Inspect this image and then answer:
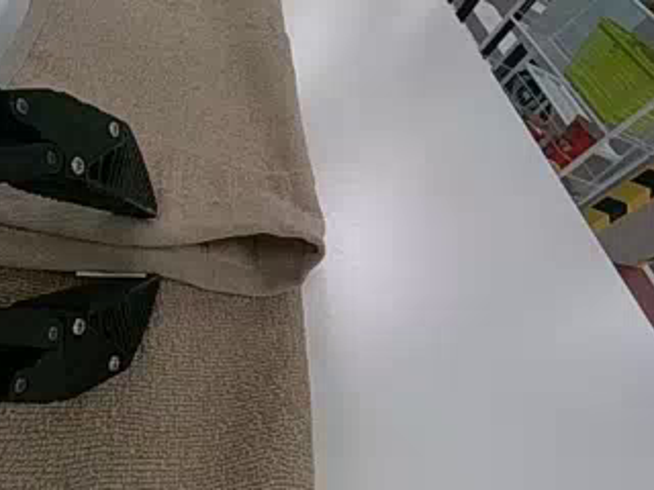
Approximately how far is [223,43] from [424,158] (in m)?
0.202

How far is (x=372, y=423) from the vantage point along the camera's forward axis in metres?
0.233

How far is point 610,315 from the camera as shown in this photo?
0.407m

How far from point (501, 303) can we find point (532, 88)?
7.013 feet

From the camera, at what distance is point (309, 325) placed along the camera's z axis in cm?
25.0

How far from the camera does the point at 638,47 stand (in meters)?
1.417

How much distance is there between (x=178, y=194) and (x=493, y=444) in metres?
0.229

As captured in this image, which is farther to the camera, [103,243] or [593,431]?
[593,431]

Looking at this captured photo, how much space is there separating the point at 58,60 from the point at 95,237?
0.147 metres

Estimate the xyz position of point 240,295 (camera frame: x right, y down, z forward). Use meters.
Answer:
(-0.046, 0.026, 0.232)

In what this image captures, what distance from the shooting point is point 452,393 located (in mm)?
271

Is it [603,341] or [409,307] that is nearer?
[409,307]

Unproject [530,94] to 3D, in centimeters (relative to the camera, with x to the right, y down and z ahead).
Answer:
(97.5, -72.3, 215.9)

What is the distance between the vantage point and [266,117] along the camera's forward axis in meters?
0.318

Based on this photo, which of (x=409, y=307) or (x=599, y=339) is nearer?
(x=409, y=307)

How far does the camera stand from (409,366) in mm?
267

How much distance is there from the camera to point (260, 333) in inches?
8.98
